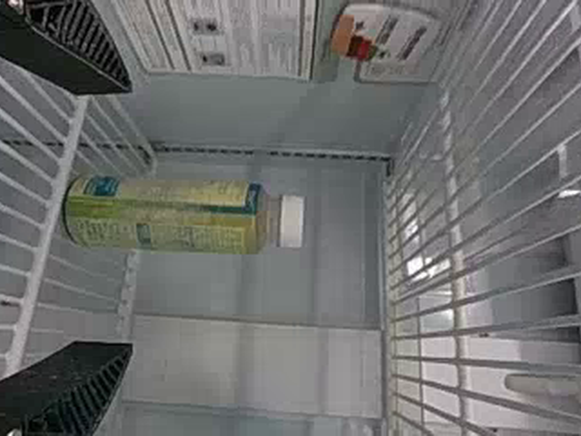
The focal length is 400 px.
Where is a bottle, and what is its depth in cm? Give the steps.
Position in the image: (180, 217)
Opposite edges: (64, 211), (301, 219)
Apparent size = √((301 - 64)² + (219 - 211)²) = 237 px
True size ≈ 17.3 cm
Depth = focal length · true size / apparent size = 400 · 17.3 / 237 = 29.2 cm
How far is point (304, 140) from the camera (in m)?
0.43
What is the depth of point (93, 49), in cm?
14.8
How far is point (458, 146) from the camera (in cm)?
26.5
